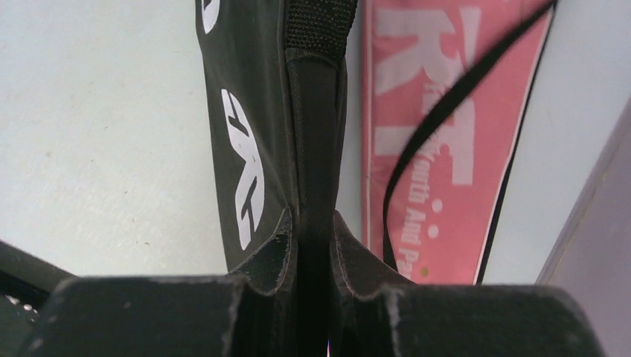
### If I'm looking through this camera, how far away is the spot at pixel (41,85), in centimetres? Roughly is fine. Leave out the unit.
29

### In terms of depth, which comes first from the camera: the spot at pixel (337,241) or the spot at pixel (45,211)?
spot at pixel (337,241)

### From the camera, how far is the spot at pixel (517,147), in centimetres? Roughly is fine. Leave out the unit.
35

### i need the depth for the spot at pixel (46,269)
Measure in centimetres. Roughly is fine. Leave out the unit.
29

